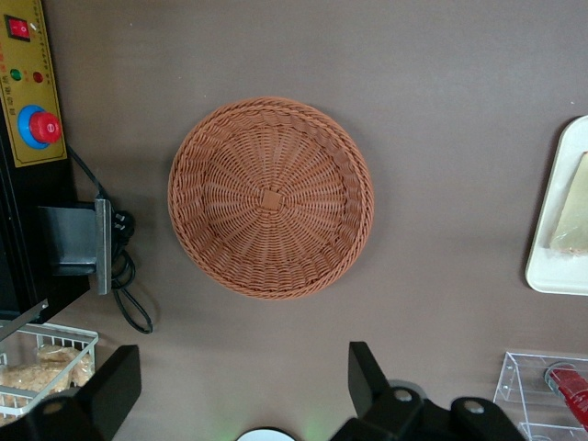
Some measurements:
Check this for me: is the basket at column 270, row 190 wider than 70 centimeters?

nope

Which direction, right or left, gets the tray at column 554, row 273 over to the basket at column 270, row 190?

left

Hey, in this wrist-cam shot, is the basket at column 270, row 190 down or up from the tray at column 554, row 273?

up

